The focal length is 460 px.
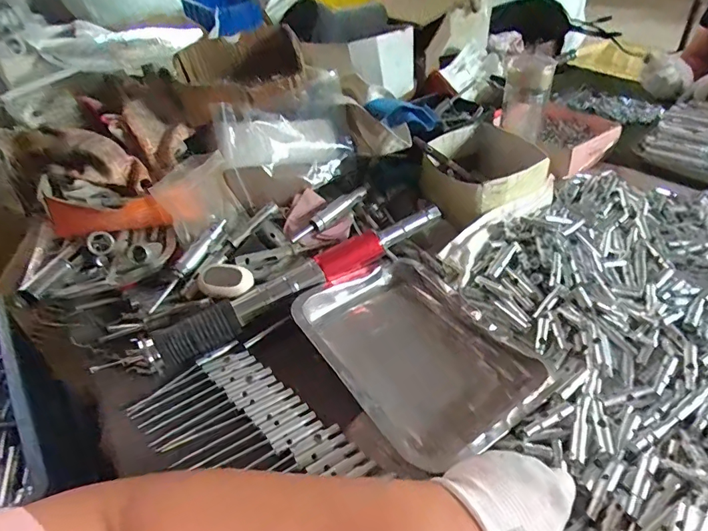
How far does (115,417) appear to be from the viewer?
0.449 metres

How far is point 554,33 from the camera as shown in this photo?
1138 mm

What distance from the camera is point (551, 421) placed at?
1.308 feet

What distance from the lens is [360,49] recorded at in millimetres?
701

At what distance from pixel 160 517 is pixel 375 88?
573 mm

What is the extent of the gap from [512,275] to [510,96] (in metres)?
0.320

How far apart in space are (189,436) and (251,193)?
318 millimetres

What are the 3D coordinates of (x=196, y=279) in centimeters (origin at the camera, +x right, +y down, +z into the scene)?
(-18.9, 1.6, 54.6)

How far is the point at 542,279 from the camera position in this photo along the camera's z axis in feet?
1.758

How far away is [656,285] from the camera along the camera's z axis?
1.727 ft

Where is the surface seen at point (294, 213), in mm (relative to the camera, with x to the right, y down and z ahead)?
(-80, -70, 616)

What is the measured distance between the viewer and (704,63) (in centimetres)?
107.2

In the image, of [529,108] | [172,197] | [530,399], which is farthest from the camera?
[529,108]

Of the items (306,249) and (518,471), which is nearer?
(518,471)

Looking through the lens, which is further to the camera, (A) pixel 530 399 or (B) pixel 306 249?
(B) pixel 306 249

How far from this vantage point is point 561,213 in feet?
2.075

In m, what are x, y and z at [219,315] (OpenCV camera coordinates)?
(-0.147, 0.054, 0.498)

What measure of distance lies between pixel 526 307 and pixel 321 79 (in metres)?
0.389

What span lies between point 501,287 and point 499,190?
13.6 centimetres

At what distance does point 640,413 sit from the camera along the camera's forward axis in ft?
1.345

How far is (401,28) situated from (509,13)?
41.3 cm

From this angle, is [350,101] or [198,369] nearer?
[198,369]

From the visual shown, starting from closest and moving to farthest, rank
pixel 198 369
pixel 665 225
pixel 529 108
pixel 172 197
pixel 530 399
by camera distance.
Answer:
pixel 530 399
pixel 198 369
pixel 172 197
pixel 665 225
pixel 529 108
